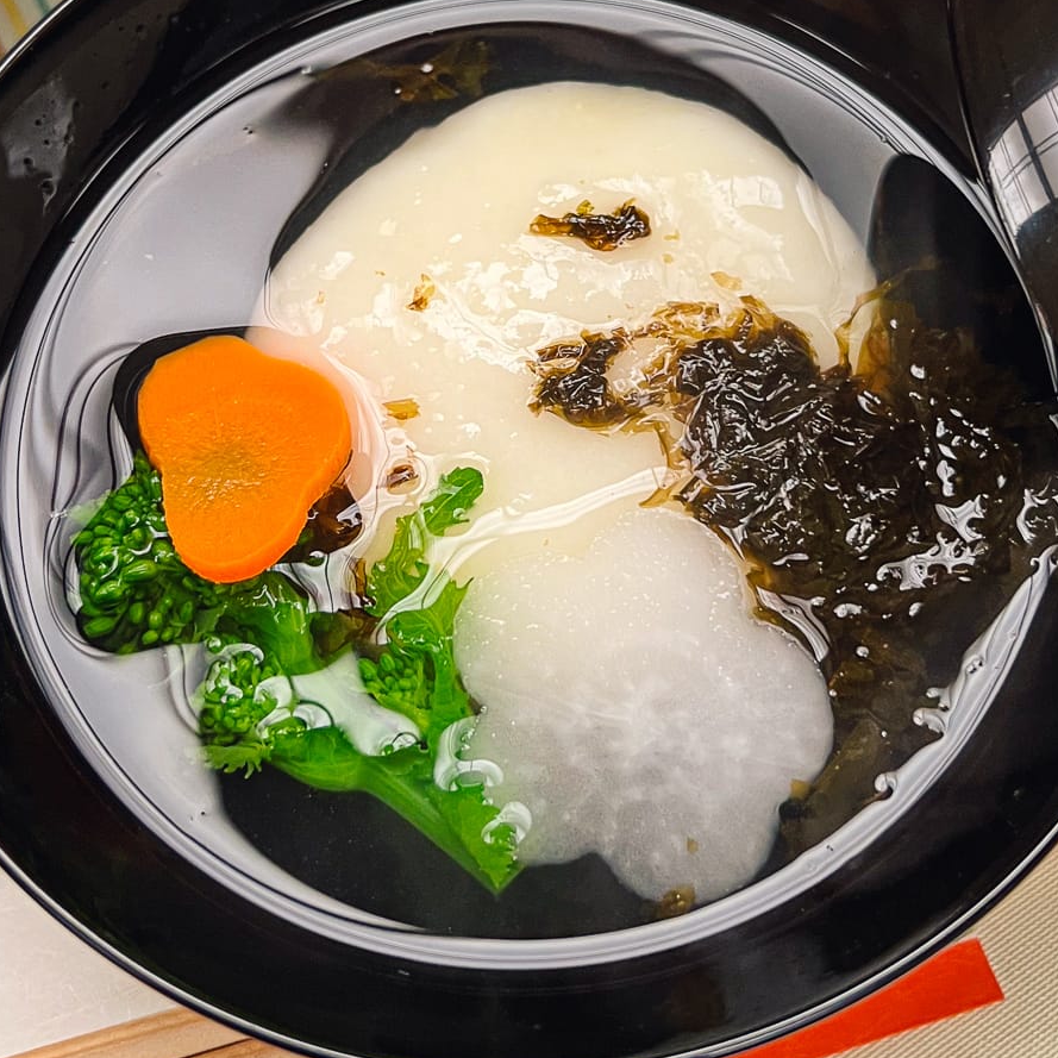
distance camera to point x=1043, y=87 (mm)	148
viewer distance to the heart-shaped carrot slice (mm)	166
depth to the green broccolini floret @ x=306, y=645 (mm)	163
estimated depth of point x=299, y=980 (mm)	148
